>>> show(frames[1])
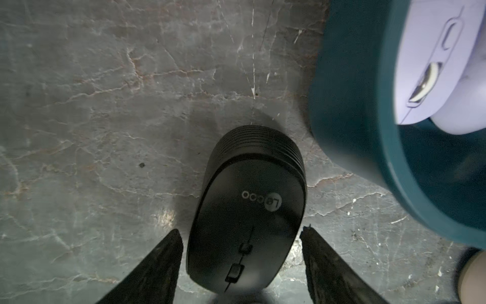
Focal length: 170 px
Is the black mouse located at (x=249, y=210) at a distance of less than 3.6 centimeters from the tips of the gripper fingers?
Yes.
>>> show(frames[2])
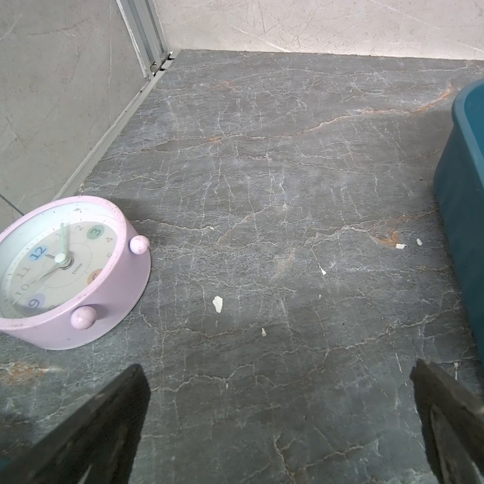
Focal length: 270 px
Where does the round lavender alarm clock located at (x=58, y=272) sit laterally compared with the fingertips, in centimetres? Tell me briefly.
Maybe 13.4 centimeters to the left.
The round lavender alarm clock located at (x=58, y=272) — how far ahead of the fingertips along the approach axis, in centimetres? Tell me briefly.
The round lavender alarm clock located at (x=58, y=272) is 7.3 centimeters ahead.
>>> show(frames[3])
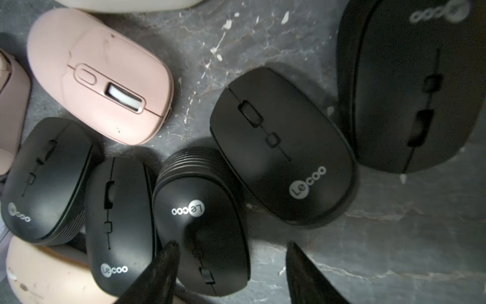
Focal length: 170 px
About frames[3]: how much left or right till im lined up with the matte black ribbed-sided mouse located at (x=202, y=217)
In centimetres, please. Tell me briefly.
Something like 2.0 centimeters to the left.
